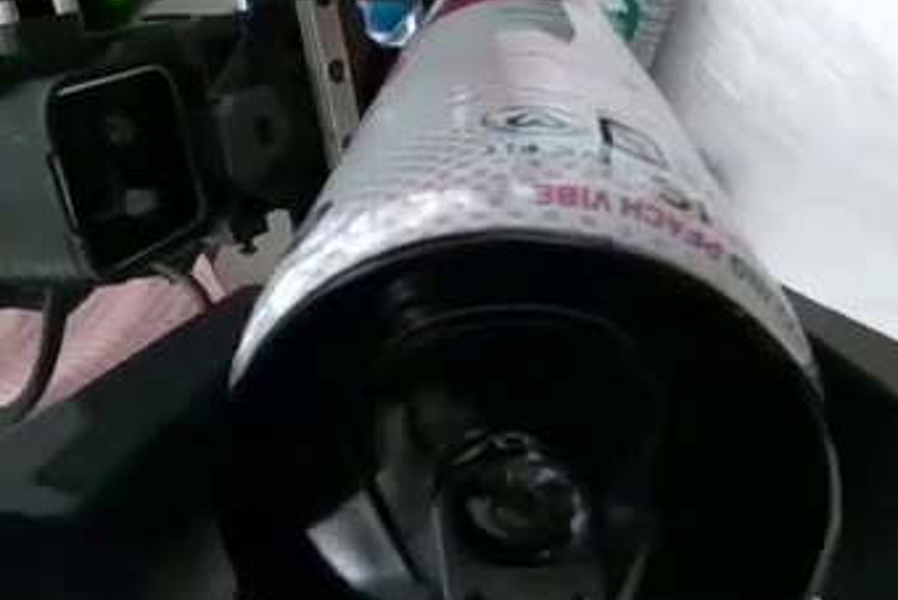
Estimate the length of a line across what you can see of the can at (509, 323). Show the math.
Real size ≈ 4.4 cm
Edges: (249, 323), (796, 323)
Size in pixels = 796 - 249 = 547 px
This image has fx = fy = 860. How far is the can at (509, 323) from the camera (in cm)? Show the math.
Distance = focal length · real size / size in pixels = 860 · 4.4 / 547 = 6.9 cm
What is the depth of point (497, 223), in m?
0.064
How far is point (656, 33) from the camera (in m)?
0.460
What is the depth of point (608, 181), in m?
0.071
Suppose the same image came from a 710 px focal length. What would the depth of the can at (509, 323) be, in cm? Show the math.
Distance = focal length · real size / size in pixels = 710 · 4.4 / 547 = 5.7 cm
